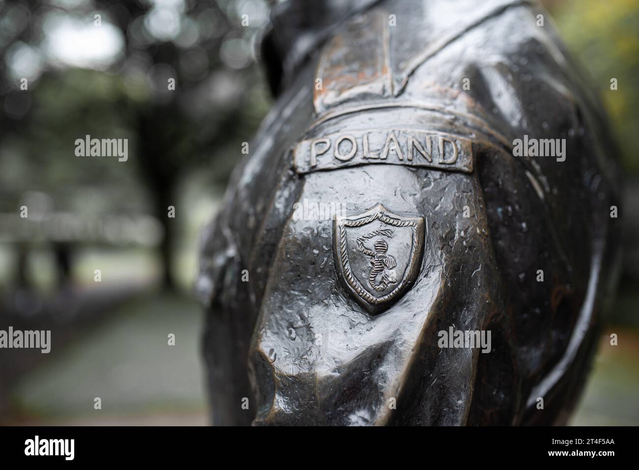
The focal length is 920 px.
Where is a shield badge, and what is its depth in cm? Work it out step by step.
Position in the image: (377, 255)
Endpoints: (370, 312), (384, 207)
Apparent span = √((384 - 370)² + (312 - 207)²) = 106 px
Actual span ≈ 7.4 cm
Depth = focal length · actual span / apparent span = 920 · 7.4 / 106 = 64.2 cm
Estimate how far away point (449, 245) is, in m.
0.66
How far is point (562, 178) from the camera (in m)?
0.75
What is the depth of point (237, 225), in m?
0.79
